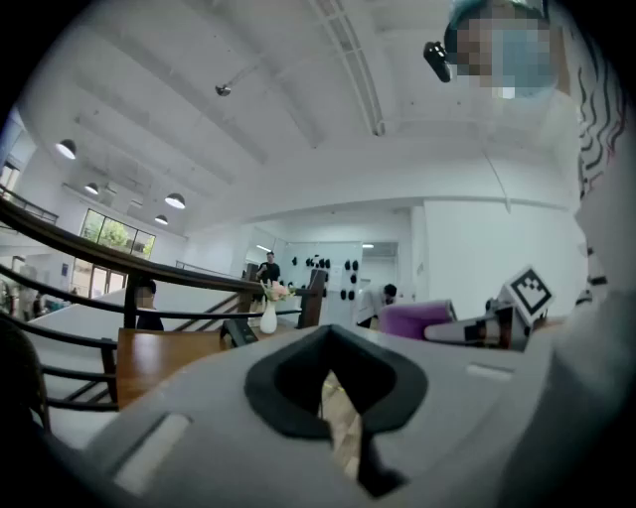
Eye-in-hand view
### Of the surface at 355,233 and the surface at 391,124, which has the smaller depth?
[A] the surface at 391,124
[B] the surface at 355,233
[A]

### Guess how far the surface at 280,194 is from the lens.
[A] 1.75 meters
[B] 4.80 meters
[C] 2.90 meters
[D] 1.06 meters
[C]

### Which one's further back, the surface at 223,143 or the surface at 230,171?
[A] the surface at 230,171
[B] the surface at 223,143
[A]

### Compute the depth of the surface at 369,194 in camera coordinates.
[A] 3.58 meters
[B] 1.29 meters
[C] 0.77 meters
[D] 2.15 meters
[D]

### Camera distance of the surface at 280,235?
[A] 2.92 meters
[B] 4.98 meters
[B]

